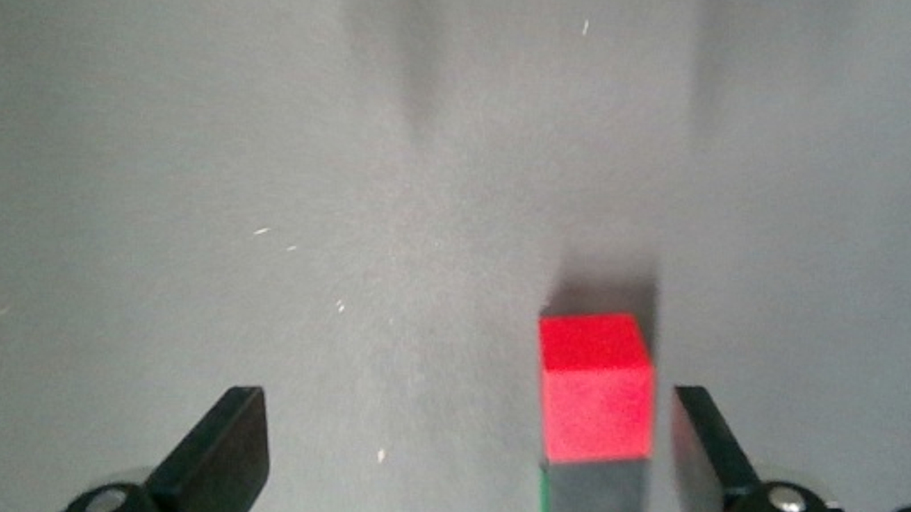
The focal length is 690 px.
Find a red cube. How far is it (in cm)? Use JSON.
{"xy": [592, 354], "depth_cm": 24.0}
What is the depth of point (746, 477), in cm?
11.3
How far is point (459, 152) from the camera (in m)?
0.25
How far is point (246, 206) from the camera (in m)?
0.25
